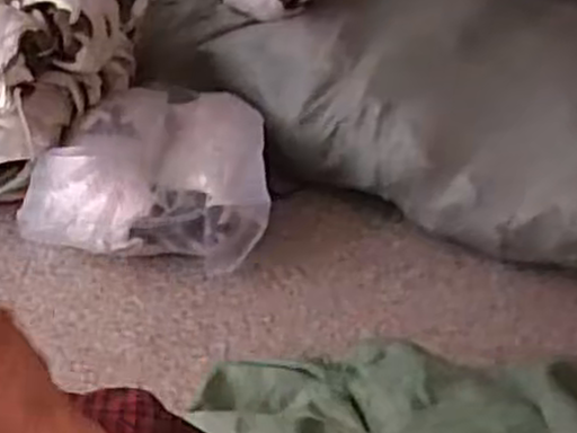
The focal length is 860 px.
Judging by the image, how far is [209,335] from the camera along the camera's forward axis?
46.48 inches

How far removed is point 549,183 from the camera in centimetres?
136.1

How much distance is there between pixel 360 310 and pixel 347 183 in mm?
233

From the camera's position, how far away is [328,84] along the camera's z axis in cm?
143.2

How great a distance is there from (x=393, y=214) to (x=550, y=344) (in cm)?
29.8

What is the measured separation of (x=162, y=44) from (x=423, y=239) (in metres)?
0.54

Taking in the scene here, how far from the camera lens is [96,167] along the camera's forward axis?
1213 mm

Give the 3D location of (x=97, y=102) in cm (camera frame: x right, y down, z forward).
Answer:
(-29.6, -17.9, 132.6)

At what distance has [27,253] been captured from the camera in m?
1.27

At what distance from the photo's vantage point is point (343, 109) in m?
1.41

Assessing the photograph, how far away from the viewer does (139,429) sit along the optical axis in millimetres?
473

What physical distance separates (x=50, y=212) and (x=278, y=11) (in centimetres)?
51.2

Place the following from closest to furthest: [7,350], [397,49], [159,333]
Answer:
[7,350] < [159,333] < [397,49]

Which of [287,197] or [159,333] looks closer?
[159,333]

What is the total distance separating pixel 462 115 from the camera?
140.2cm

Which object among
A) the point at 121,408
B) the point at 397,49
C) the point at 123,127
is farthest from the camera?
the point at 397,49

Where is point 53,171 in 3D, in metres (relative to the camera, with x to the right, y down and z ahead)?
(-0.338, -0.066, 1.218)

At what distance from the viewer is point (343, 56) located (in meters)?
1.44

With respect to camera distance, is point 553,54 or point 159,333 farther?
point 553,54

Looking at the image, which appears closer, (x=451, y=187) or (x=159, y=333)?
(x=159, y=333)

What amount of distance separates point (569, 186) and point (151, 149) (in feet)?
1.91

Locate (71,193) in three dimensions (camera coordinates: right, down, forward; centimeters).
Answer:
(-30.7, -3.4, 120.2)

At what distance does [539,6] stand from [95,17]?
2.383 ft
